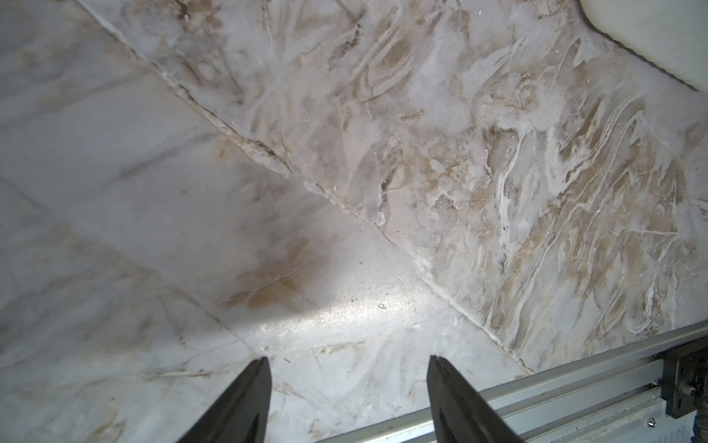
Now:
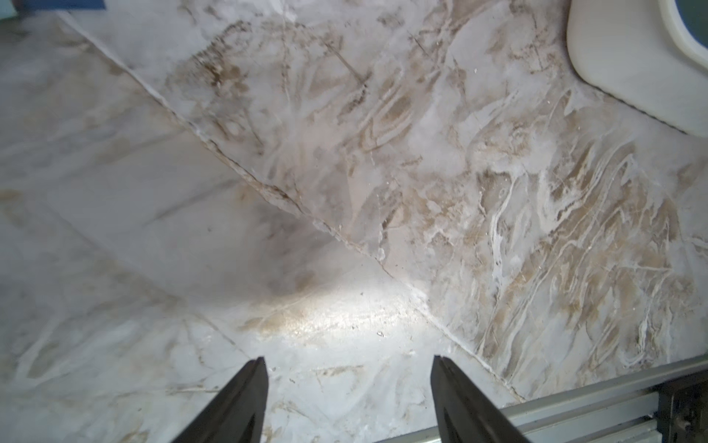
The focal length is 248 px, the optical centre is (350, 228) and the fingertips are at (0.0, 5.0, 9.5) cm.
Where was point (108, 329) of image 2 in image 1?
[69, 308]
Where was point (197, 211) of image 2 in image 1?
[168, 169]
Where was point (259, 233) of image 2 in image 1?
[243, 195]
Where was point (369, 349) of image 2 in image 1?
[370, 323]
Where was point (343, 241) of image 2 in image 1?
[338, 204]
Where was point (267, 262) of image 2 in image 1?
[253, 228]
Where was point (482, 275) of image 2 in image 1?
[489, 241]
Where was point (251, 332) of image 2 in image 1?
[238, 308]
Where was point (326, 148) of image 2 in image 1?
[316, 97]
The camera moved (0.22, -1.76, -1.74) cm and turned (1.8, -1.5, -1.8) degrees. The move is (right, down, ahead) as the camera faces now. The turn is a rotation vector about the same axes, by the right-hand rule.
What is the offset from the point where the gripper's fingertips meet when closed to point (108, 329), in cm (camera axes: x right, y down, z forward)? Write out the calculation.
In image 1: (69, 308)
Lens distortion: small
Corrected for the turn = (69, 308) rotated by (-1.8, 1.5, 1.8) degrees = (78, 306)
Disparity in x = 78 - 108 = -30 px
Pixels from centre = 78 - 350 = -272 px
Depth = (focal length * move right - pixels from centre * move ahead) / disparity = (248 * 0.22 - (-272) * (-1.74)) / (-30) = (54.56 - 473.28) / (-30) = -418.72 / (-30) = 14.0 cm
Right of the camera: about -13.6 cm
Down from the camera: about 5.3 cm
From the fingertips = (right, down, depth) - fingertips = (-13.6, 5.3, 14.0) - (0.0, 5.0, 9.5) = (-13.6, 0.3, 4.5) cm
Would closing now pinch that exact spot? no
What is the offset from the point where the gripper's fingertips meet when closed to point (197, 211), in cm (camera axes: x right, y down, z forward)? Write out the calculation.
In image 1: (168, 169)
Lens distortion: small
Corrected for the turn = (168, 169) rotated by (-1.8, 1.5, 1.8) degrees = (181, 173)
Disparity in y = 173 - 211 = -38 px
Pixels from centre = 173 - 228 = -55 px
Depth = (focal length * move down - pixels from centre * move ahead) / disparity = (248 * (-1.76) - (-55) * (-1.74)) / (-38) = (-436.48 - 95.7) / (-38) = -532.18 / (-38) = 14.0 cm
Right of the camera = (x - centre x) * depth / focal length = (197 - 350) * 14.0 / 248 = -8.6 cm
Down from the camera = (y - centre y) * depth / focal length = (211 - 228) * 14.0 / 248 = -1.0 cm
From the fingertips = (right, down, depth) - fingertips = (-8.6, -1.0, 14.0) - (0.0, 5.0, 9.5) = (-8.6, -6.0, 4.5) cm
Would closing now pinch that exact spot? no
